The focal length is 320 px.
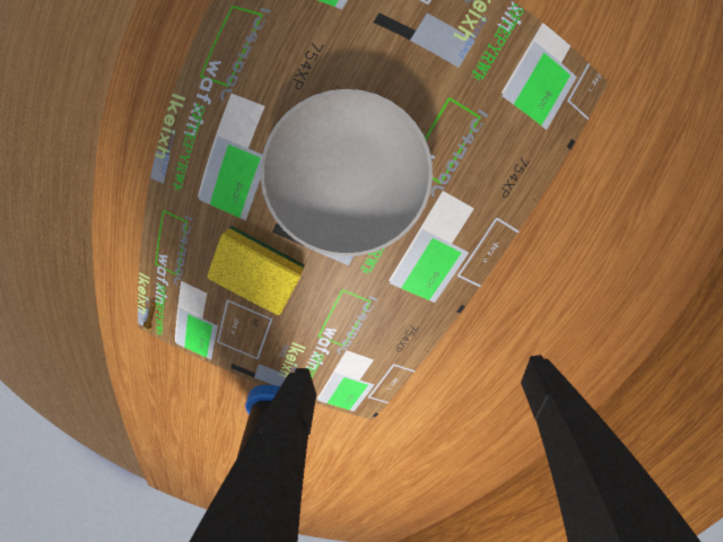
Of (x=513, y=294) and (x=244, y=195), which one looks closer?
(x=244, y=195)

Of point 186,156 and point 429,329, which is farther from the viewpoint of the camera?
point 429,329

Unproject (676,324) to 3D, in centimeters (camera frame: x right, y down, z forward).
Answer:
(54.0, 9.5, 35.1)

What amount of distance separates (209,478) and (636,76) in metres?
1.053

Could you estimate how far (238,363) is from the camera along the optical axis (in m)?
0.391

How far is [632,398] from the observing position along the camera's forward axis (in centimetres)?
39.0

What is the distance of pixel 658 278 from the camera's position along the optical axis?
0.315 metres

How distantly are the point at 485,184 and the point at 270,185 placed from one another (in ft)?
0.629

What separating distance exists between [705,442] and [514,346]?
377 mm

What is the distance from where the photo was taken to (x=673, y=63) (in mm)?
179

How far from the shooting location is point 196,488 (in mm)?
657

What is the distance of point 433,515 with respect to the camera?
0.686m

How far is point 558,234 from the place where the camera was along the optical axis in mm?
294

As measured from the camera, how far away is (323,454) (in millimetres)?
500

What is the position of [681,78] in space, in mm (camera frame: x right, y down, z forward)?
(371, -233, 184)

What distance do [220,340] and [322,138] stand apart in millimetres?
274

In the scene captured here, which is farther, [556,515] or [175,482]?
[175,482]
